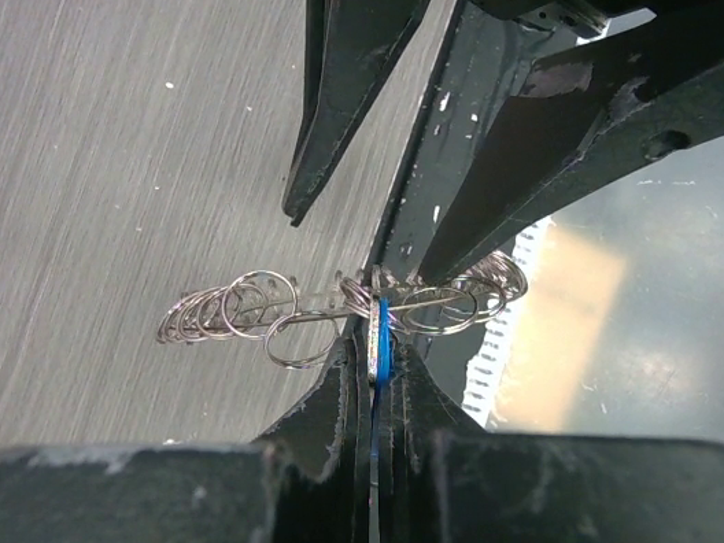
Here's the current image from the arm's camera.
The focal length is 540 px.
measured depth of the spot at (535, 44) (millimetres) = 460
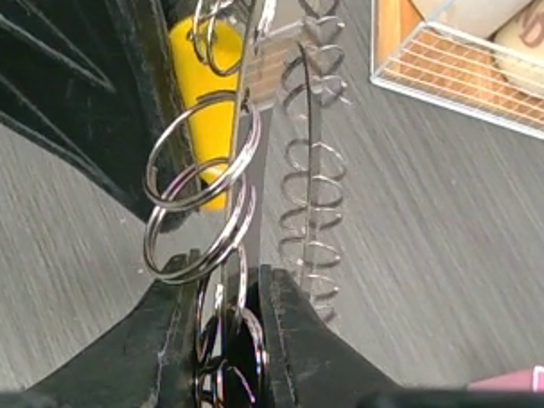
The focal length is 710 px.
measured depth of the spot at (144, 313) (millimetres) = 111
